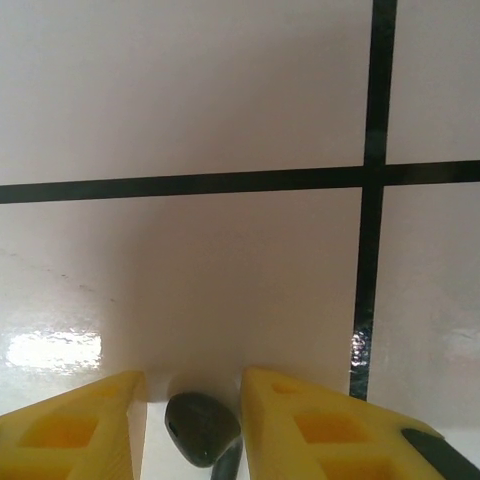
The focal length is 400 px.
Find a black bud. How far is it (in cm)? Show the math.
Position in the image: (201, 425)
Edges: (172, 396), (225, 452)
Size in the image = sqrt((225 - 172)**2 + (452 - 396)**2) = 77 px
Physical size ~ 1.7 cm
Depth = focal length * physical size / size in the image = 400 * 1.7 / 77 = 8.8 cm
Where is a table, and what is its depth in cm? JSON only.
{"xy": [166, 100], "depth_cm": 7.5}
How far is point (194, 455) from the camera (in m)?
0.087
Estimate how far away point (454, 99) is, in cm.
6.8
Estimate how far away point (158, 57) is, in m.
0.072
